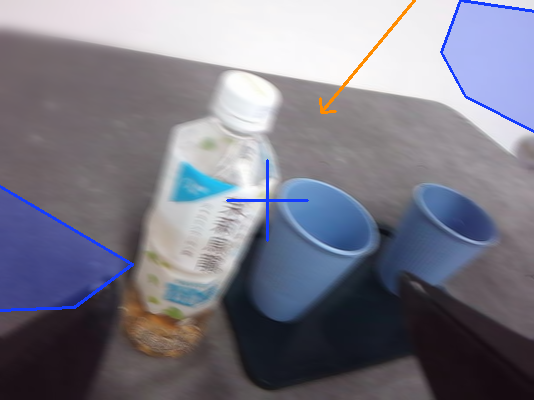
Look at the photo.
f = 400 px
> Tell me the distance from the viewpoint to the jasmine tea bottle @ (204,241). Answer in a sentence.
I'd say 222 mm.
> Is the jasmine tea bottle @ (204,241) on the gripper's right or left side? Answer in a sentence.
I'm going with left.
